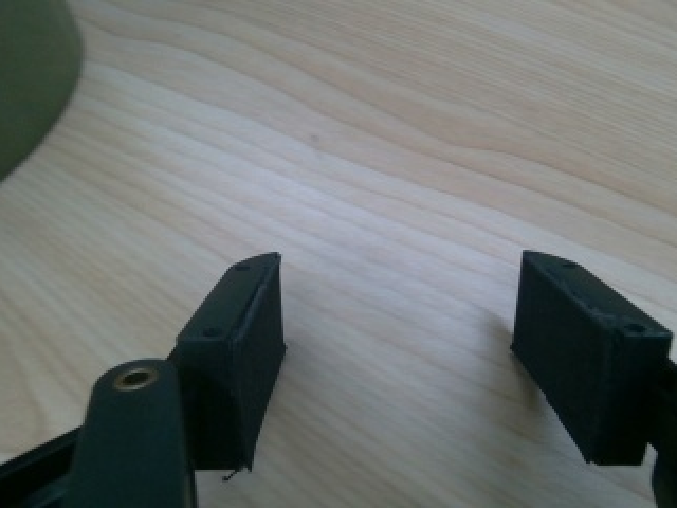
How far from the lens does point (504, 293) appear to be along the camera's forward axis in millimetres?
114

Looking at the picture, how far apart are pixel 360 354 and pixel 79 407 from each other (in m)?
0.063

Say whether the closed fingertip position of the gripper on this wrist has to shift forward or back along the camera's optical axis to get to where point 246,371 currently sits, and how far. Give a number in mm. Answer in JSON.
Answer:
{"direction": "back", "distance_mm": 42}

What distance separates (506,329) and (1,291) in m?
0.127

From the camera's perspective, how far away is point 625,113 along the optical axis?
0.143 m

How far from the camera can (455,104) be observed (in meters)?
0.148

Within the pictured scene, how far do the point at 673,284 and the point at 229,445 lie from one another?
113 millimetres

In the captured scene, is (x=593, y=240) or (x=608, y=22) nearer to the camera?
(x=593, y=240)

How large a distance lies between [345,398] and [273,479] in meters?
0.022

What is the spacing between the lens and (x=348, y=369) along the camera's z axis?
106 millimetres

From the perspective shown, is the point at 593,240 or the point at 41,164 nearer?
the point at 593,240

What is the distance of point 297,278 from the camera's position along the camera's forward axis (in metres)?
0.118

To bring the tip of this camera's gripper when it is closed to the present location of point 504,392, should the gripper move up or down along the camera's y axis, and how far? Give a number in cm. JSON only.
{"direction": "down", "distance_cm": 2.5}

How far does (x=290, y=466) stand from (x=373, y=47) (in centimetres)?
13.9

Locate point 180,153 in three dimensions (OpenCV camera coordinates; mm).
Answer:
(-48, -31, 142)

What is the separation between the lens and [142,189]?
5.33 inches

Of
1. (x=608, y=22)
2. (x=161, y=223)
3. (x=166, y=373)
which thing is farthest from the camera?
(x=608, y=22)

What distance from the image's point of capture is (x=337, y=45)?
0.166m

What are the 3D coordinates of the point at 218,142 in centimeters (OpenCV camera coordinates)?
(-3.7, -3.4, 14.3)

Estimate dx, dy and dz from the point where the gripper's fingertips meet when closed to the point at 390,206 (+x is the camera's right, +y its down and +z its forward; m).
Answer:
(0.000, -0.020, 0.017)

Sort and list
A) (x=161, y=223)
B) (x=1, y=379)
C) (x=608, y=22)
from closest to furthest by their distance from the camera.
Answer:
(x=1, y=379) < (x=161, y=223) < (x=608, y=22)

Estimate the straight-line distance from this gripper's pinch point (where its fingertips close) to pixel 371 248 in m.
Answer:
0.014

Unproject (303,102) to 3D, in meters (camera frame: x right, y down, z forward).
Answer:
(-0.011, -0.050, 0.151)

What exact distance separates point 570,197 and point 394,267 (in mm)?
56

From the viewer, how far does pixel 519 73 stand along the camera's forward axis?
155 mm

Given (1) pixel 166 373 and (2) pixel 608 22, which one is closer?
(1) pixel 166 373

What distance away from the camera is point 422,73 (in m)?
0.157
